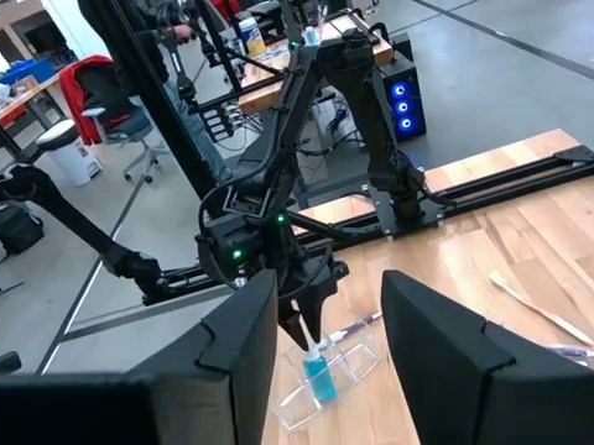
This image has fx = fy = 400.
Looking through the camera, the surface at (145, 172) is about 3.89m away.
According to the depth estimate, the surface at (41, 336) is 2.48m from the camera.
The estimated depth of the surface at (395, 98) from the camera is 2.56m.
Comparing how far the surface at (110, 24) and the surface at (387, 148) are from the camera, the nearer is the surface at (110, 24).
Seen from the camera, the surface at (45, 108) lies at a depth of 4.74m.
